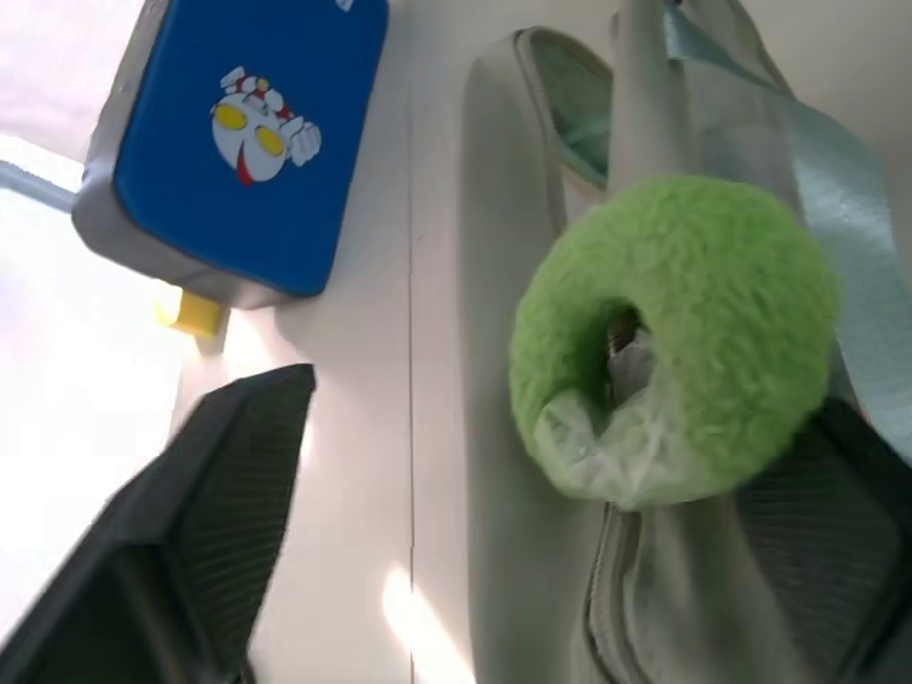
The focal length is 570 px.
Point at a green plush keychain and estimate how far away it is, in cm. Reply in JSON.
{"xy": [727, 284], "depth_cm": 6.7}
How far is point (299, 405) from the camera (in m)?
0.094
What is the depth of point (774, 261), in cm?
6.8
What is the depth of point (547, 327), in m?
0.088
